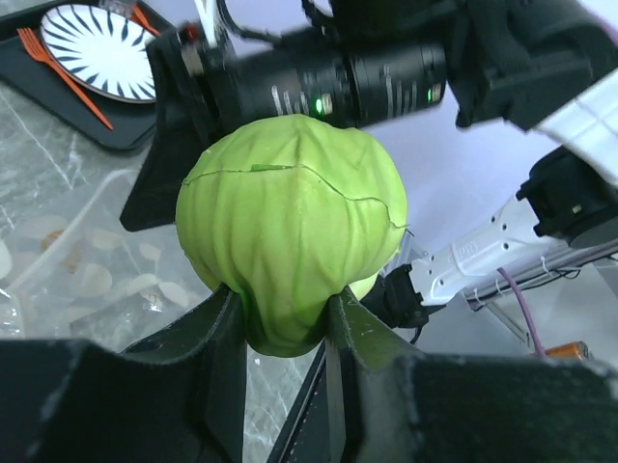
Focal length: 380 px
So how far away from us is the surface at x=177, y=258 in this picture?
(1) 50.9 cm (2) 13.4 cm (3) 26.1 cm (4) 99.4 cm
(1)
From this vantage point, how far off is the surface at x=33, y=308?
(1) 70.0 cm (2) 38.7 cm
(2)
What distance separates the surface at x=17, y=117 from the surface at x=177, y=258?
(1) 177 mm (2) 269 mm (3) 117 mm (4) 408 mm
(2)
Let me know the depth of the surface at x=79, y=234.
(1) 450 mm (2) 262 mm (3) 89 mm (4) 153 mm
(1)
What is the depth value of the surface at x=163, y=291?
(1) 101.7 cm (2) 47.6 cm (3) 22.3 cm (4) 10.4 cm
(2)
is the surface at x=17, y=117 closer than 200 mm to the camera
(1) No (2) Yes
(1)
